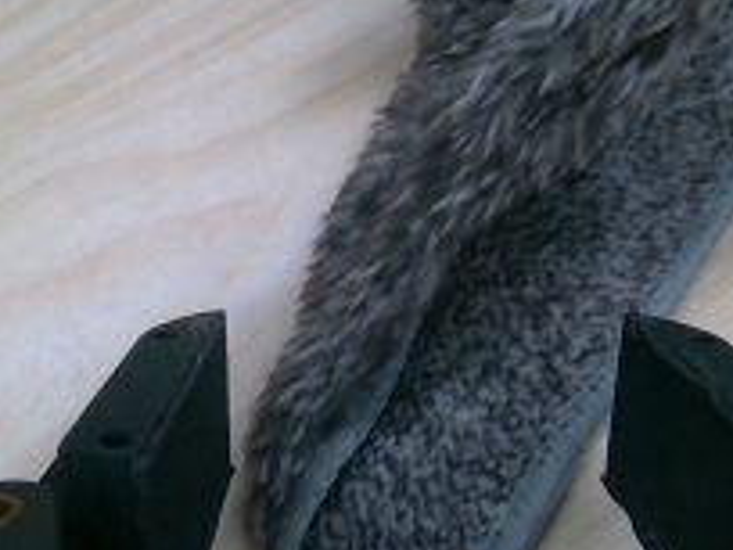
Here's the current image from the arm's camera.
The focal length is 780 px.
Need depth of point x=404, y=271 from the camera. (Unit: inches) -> Approximately 3.9 in.
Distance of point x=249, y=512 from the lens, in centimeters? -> 10.7 cm.
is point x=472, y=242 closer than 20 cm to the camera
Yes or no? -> Yes
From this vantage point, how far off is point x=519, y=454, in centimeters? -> I'd say 10.9 cm.
